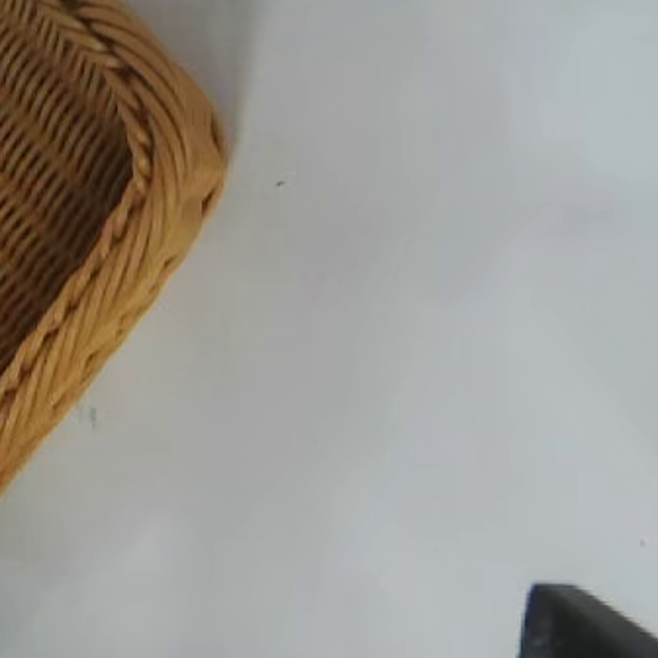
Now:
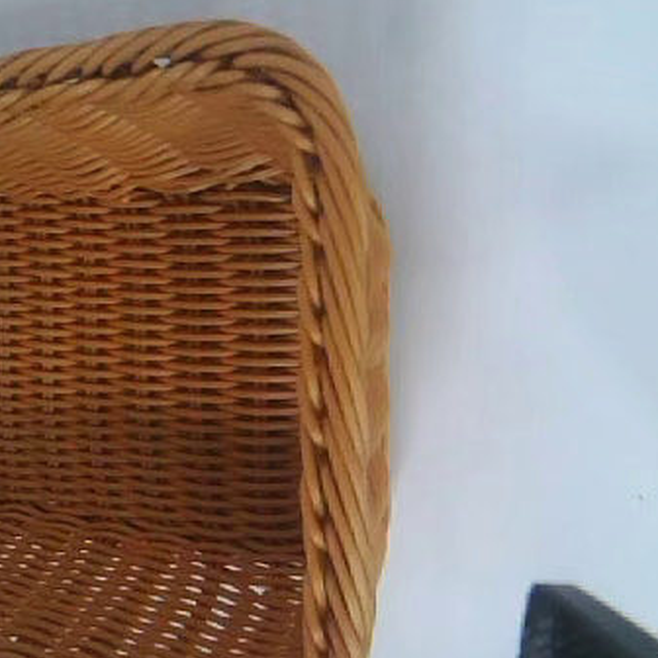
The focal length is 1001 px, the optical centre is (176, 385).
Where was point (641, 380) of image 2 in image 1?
[640, 426]
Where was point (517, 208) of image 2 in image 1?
[517, 255]
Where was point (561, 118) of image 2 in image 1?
[559, 167]
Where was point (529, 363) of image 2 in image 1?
[530, 407]
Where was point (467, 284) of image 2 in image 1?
[467, 329]
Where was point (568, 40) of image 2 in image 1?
[567, 92]
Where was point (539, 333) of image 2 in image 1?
[539, 378]
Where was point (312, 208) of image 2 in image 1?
moved
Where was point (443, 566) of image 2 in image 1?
[444, 609]
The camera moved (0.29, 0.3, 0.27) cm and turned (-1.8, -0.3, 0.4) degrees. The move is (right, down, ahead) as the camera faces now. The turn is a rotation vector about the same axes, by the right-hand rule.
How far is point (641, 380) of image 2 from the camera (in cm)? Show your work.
Match in image 1: (640, 426)
Lens distortion: small
Corrected for the turn = (640, 426) rotated by (1.8, 0.3, -0.4) degrees = (646, 391)
Disparity in y = 391 - 380 = 11 px
Pixels from centre = 391 - 385 = 6 px
Depth = (focal length * move down - pixels from centre * move ahead) / disparity = (1001 * 0.3 - 6 * 0.27) / 11 = (300.3 - 1.62) / 11 = 298.68 / 11 = 27.2 cm
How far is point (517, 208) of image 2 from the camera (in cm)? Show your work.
Match in image 1: (517, 255)
Lens distortion: small
Corrected for the turn = (517, 255) rotated by (1.8, 0.3, -0.4) degrees = (523, 220)
Disparity in y = 220 - 208 = 12 px
Pixels from centre = 220 - 385 = -165 px
Depth = (focal length * move down - pixels from centre * move ahead) / disparity = (1001 * 0.3 - (-165) * 0.27) / 12 = (300.3 - (-44.55)) / 12 = 344.85 / 12 = 28.7 cm
